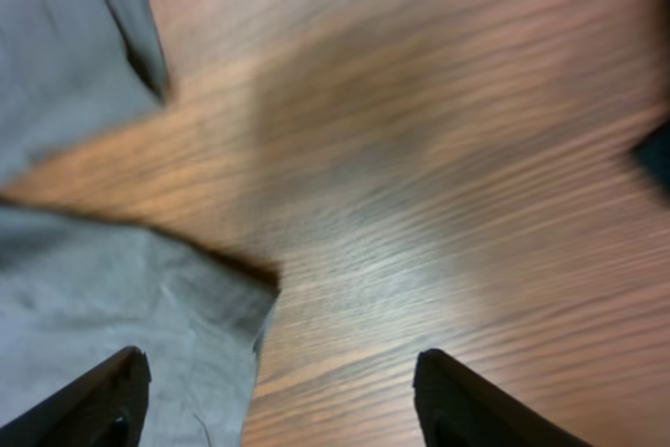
- I need to line up with the cloth near (29, 289). How far sideways in cm?
= 14.7 to the left
- Along the gripper's pointing direction, how far is the fingertip plane from the cloth near (29, 289) in cm?
= 12.2
